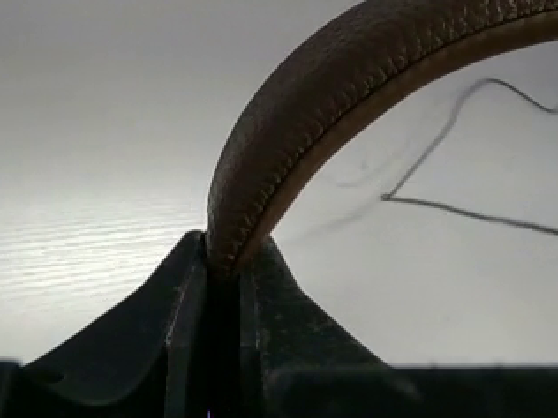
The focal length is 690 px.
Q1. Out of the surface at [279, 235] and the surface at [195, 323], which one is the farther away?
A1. the surface at [279, 235]

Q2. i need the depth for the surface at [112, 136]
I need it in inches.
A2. 21.6 inches

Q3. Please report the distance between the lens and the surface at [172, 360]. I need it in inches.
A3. 3.2 inches

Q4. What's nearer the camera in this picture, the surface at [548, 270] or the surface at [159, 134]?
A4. the surface at [159, 134]

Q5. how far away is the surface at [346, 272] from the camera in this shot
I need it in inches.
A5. 24.9 inches

